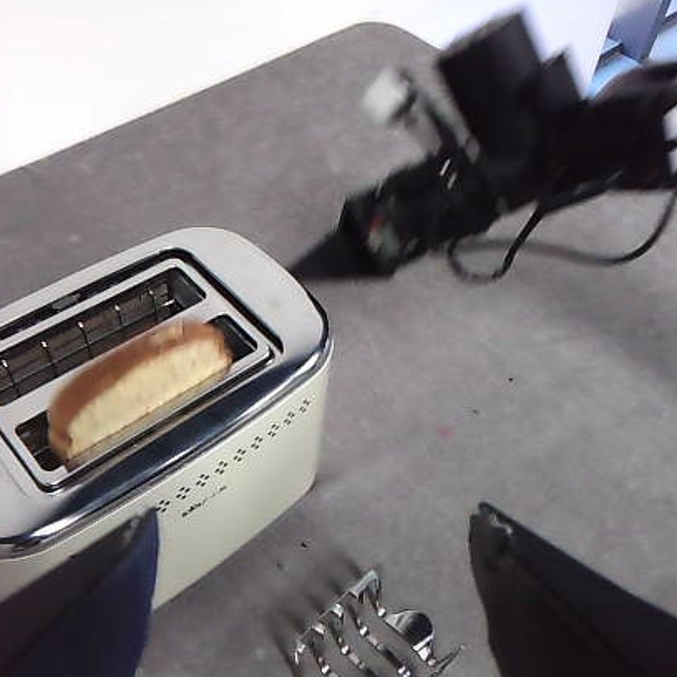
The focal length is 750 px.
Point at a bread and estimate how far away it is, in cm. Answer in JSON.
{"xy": [138, 384], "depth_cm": 39.2}
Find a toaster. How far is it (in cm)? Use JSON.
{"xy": [221, 463], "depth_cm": 43.4}
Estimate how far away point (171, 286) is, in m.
0.505
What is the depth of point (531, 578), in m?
0.103
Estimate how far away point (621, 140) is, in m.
0.519
